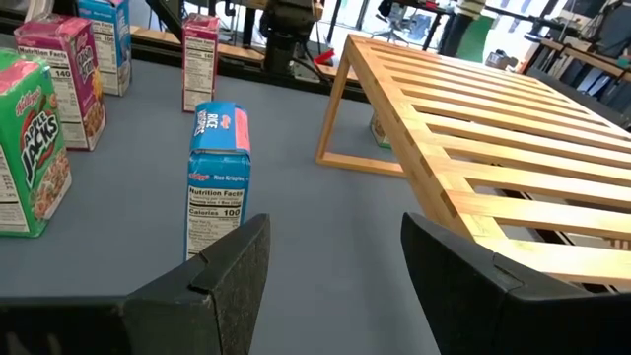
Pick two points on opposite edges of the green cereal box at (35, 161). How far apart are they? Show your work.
Actual span: about 13.5 cm
Endpoints: (35, 59), (35, 236)
Apparent span = 236 - 59 = 177 px
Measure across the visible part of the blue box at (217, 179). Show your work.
Actual span: about 3.7 cm
Endpoints: (188, 179), (248, 181)
Apparent span = sqrt((248 - 188)^2 + (181 - 179)^2) = 60 px
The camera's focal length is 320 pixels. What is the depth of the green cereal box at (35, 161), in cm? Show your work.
Distance from the camera = focal length * actual span / apparent span = 320 * 13.5 / 177 = 24.4 cm
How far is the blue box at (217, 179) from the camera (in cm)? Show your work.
Distance from the camera = focal length * actual span / apparent span = 320 * 3.7 / 60 = 19.7 cm
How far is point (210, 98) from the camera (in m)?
0.454
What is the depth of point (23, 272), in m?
0.231
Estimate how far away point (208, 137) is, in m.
0.203
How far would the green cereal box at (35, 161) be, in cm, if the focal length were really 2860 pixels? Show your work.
Distance from the camera = focal length * actual span / apparent span = 2860 * 13.5 / 177 = 218.1 cm
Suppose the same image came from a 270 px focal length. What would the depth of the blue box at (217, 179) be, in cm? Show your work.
Distance from the camera = focal length * actual span / apparent span = 270 * 3.7 / 60 = 16.6 cm
